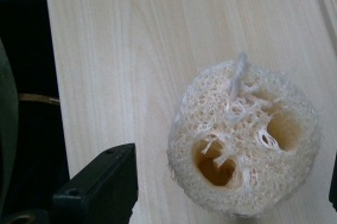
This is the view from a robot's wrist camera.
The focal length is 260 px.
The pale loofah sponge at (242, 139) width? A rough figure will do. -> 57 millimetres
